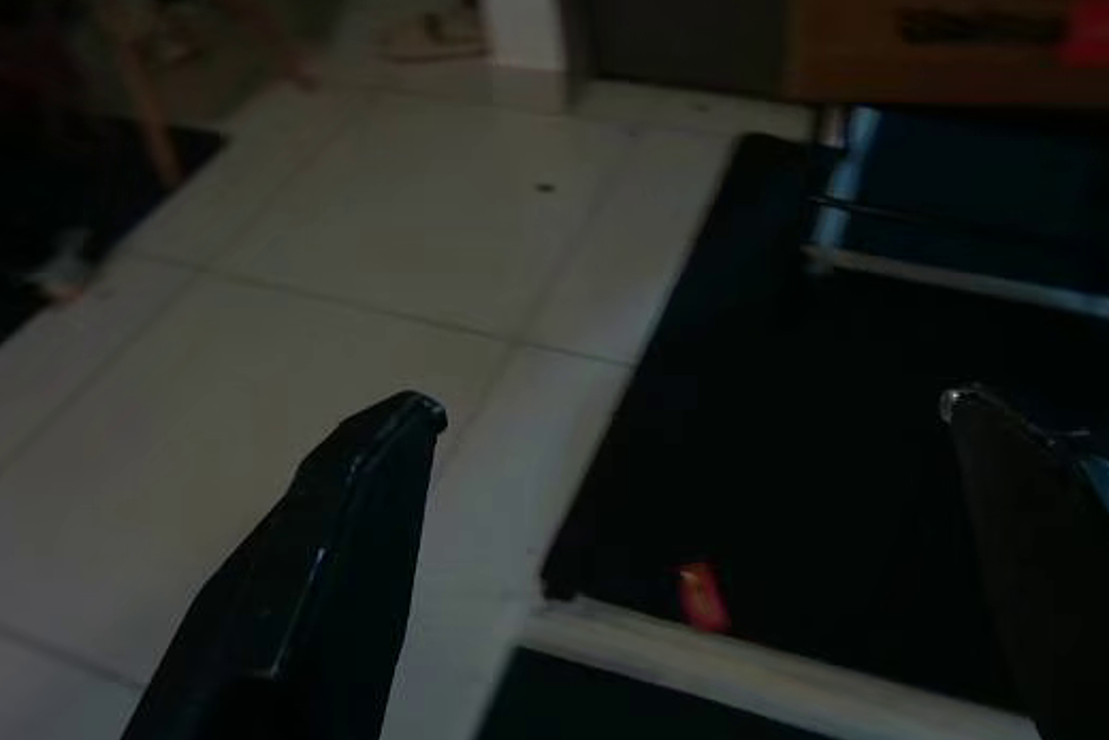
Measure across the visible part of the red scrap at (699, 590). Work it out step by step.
Physical span ≈ 7.3 cm
Edges: (693, 564), (710, 633)
Span in pixels = √((710 − 693)² + (633 − 564)²) = 71 px
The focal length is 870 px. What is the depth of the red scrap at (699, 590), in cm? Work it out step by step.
Distance = focal length × physical span ÷ span in pixels = 870 × 7.3 ÷ 71 = 89.5 cm
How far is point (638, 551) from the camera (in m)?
0.957
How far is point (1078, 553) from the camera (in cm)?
8.0
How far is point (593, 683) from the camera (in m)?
0.856
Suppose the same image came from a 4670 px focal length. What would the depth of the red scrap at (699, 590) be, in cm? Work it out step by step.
Distance = focal length × physical span ÷ span in pixels = 4670 × 7.3 ÷ 71 = 480.2 cm
